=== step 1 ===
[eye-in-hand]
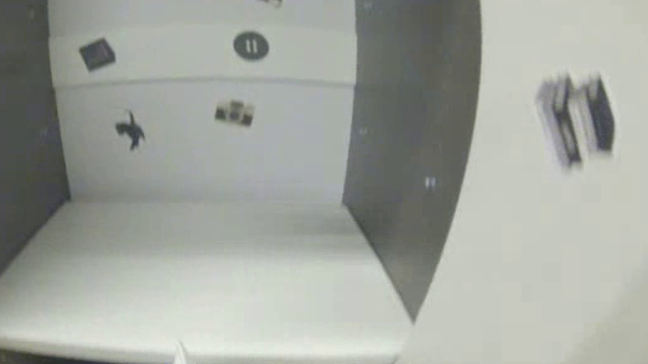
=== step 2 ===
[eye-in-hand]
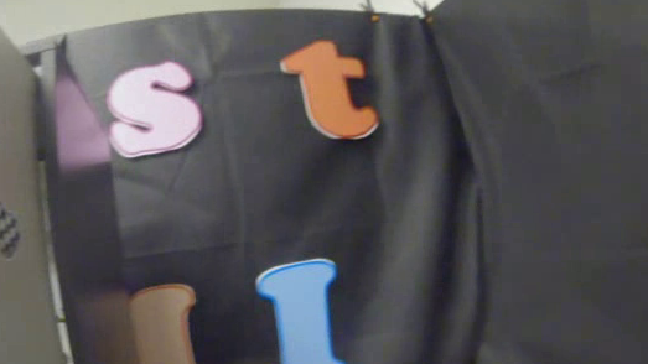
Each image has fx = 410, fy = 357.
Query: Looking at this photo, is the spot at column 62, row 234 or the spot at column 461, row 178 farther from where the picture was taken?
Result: spot at column 461, row 178
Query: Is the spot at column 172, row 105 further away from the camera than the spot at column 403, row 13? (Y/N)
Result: N.
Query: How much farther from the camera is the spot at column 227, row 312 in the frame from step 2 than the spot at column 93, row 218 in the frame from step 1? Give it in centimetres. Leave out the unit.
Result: 28
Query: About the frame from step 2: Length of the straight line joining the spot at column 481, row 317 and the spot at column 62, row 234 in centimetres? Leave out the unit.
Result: 74
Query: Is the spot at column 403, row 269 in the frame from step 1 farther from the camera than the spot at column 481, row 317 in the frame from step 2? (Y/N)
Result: N.
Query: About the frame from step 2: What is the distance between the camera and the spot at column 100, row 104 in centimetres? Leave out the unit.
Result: 71
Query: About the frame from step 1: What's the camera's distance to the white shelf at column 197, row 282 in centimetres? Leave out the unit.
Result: 30
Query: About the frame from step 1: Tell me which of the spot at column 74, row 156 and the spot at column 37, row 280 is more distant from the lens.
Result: spot at column 74, row 156
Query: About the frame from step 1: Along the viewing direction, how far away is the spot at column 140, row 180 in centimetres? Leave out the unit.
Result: 46
